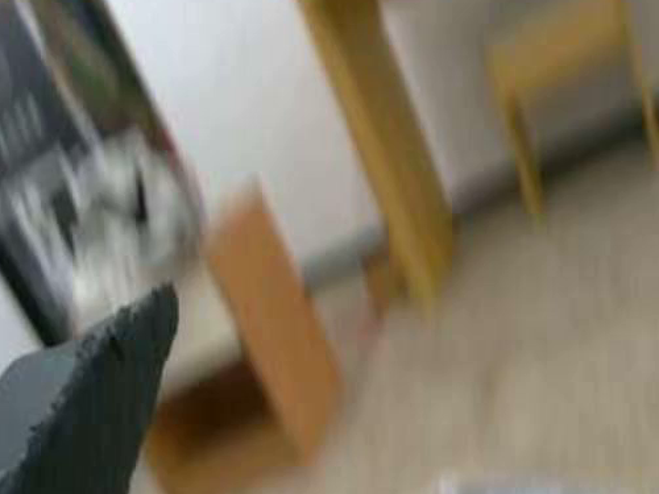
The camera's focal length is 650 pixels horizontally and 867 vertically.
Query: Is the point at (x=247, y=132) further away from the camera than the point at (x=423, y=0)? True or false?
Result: true
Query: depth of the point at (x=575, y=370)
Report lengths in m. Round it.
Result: 1.2
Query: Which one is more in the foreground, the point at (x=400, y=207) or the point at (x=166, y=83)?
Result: point at (x=400, y=207)
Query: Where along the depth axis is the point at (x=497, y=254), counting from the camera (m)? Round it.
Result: 1.9
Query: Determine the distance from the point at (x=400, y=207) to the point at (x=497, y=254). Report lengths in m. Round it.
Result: 0.5
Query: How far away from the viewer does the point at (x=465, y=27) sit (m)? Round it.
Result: 1.9
